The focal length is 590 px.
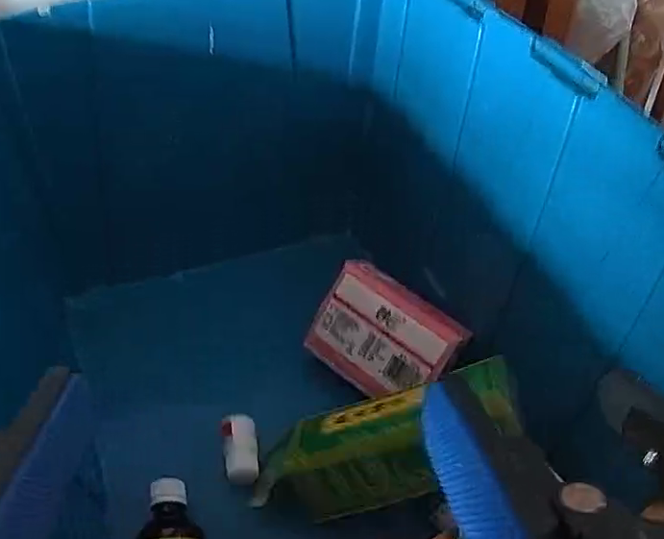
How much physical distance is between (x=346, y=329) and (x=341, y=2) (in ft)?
0.909

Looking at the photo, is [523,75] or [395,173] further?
[395,173]

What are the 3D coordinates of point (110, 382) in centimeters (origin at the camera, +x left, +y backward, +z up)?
(19.3, -48.9, -10.3)

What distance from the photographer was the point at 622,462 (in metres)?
0.348

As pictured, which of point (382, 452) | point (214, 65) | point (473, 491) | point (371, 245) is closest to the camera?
point (473, 491)

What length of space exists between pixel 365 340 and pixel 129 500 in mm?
226

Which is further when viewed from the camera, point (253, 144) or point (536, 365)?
point (253, 144)

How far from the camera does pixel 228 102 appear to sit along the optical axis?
486mm

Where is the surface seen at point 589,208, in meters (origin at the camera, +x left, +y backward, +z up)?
(-0.162, -0.344, 0.035)

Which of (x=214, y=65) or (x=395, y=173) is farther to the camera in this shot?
(x=395, y=173)

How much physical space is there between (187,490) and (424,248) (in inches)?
11.30

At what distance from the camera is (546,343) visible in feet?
1.321

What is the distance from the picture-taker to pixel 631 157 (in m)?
0.305

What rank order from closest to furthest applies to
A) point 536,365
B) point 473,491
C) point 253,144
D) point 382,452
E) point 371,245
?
point 473,491 < point 382,452 < point 536,365 < point 253,144 < point 371,245

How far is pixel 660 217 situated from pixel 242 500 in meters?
0.350

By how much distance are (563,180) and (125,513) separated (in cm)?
39.3

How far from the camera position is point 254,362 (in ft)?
1.699

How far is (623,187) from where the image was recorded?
1.035 ft

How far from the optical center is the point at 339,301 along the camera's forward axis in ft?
1.589

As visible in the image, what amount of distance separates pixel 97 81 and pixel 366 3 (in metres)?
0.240

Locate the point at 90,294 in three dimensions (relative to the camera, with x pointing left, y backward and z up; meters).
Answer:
(0.238, -0.553, -0.027)

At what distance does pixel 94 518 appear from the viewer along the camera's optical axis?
0.363 meters

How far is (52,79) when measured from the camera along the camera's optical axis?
1.329ft
